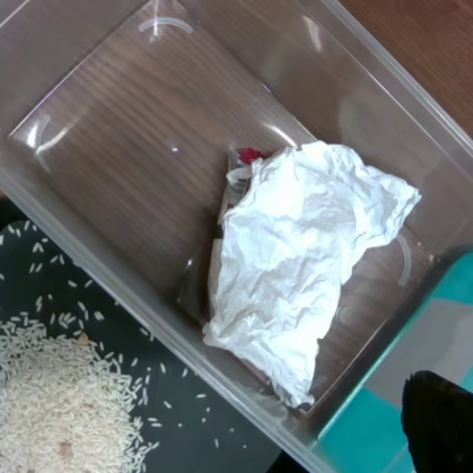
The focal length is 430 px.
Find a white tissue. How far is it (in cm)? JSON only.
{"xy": [325, 208], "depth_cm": 27.6}
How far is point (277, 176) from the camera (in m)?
0.265
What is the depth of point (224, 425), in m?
0.298
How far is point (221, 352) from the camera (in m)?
0.250
